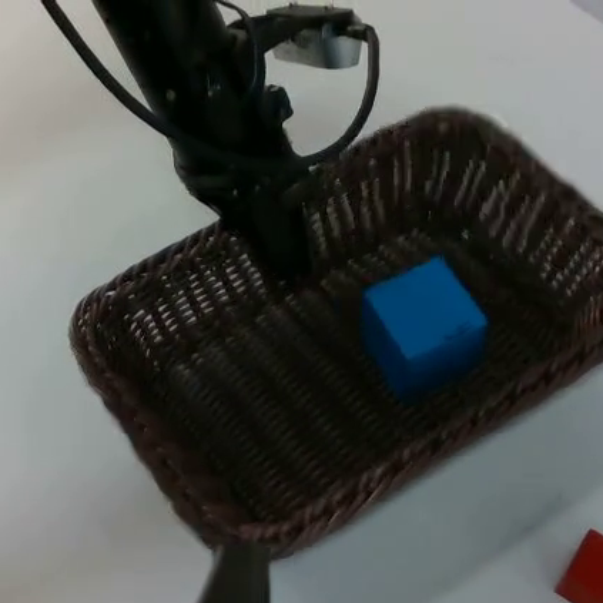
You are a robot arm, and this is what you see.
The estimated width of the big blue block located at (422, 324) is 67 mm.
